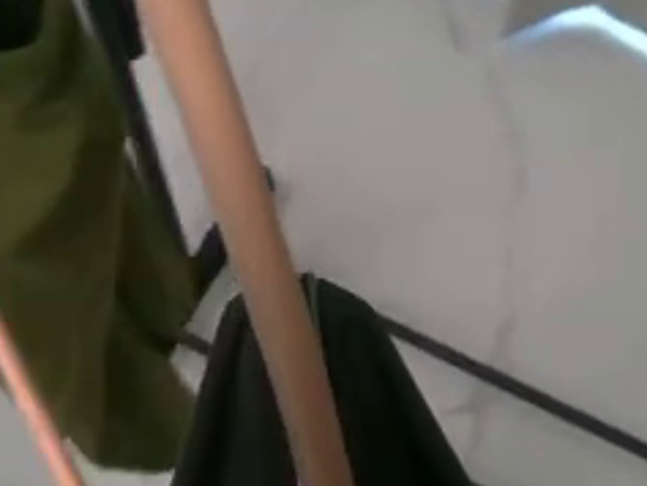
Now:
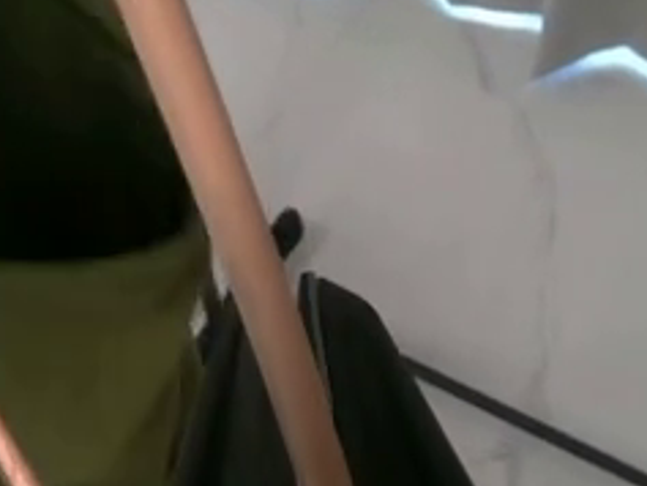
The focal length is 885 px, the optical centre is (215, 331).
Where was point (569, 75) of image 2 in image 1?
[539, 33]
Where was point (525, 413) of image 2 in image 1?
[491, 367]
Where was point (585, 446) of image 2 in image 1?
[549, 399]
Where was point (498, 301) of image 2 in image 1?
[466, 258]
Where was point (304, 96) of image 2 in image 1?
[276, 55]
